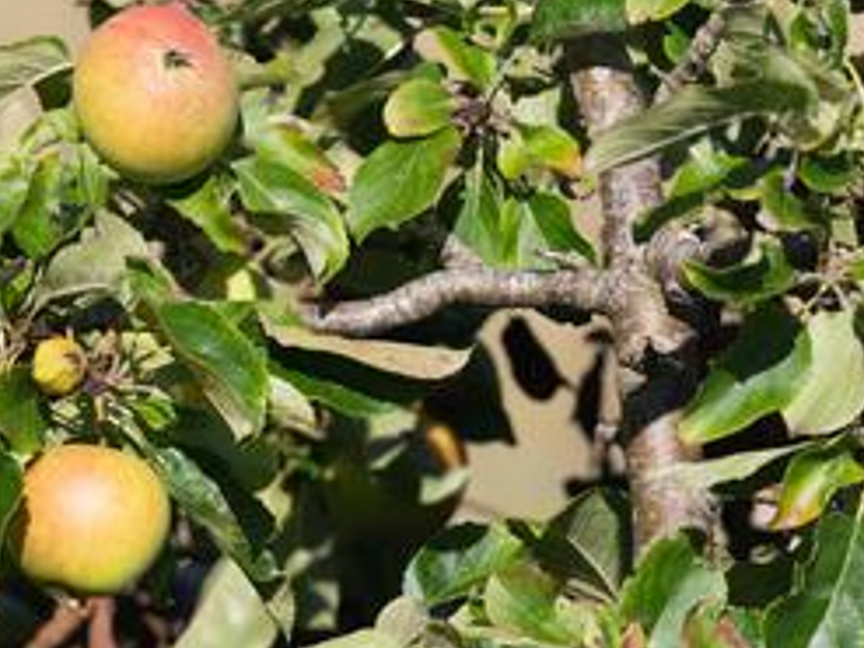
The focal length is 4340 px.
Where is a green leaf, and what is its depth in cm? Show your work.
Pixel: (694, 117)
Opposite edges: (589, 152), (802, 85)
Span in the image = √((802 − 589)² + (152 − 85)²) = 223 px
True span ≈ 8.4 cm
Distance from the camera = focal length × true span ÷ span in the image = 4340 × 8.4 ÷ 223 = 163.5 cm
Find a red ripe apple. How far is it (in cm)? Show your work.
Pixel: (155, 92)
Opposite edges: (134, 8), (176, 180)
Span in the image = √((176 − 134)² + (180 − 8)²) = 177 px
True span ≈ 7.2 cm
Distance from the camera = focal length × true span ÷ span in the image = 4340 × 7.2 ÷ 177 = 176.5 cm
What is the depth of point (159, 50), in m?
1.775
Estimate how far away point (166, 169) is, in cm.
176.2
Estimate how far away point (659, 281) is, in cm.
176.9
